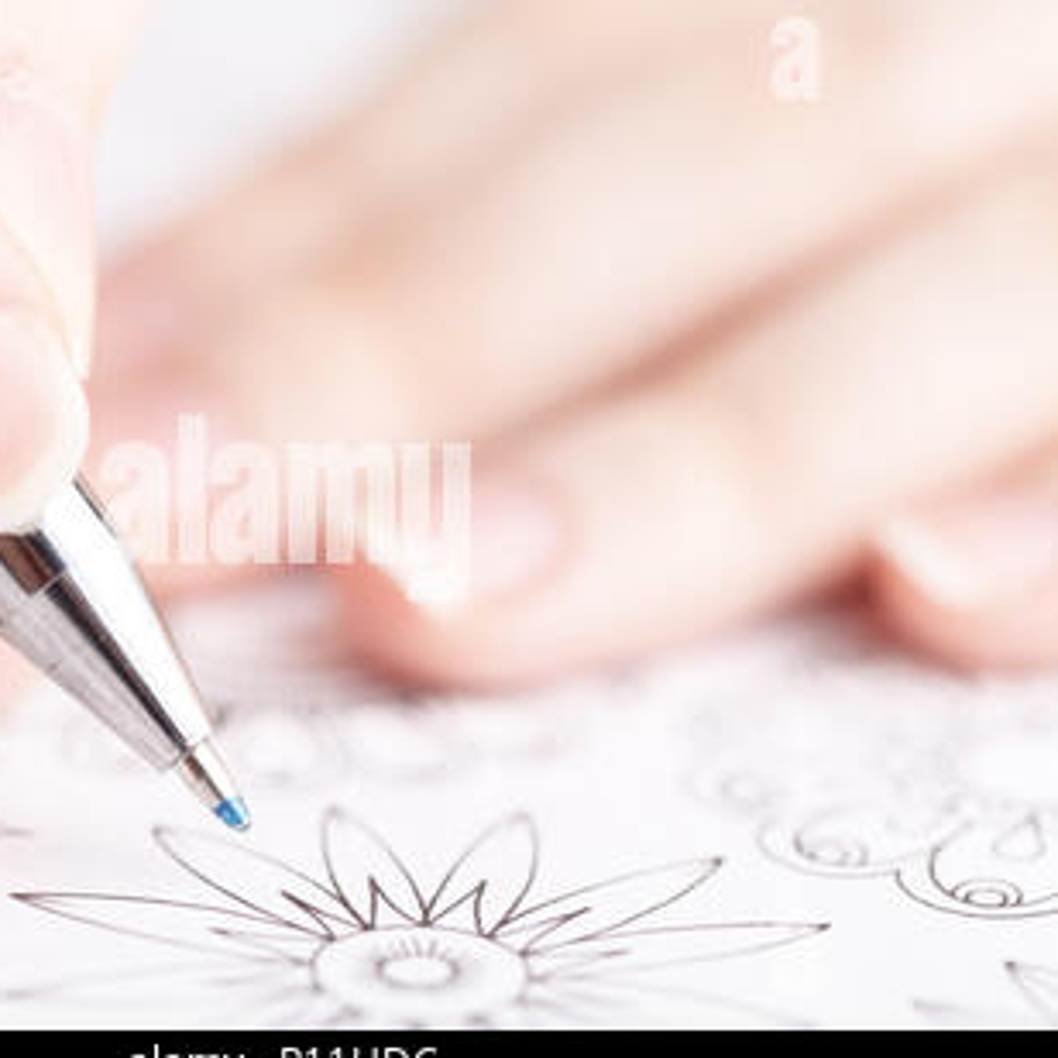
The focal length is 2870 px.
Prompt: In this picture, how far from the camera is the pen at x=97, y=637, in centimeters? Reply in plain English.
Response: It's roughly 16.1 centimeters from the lens.

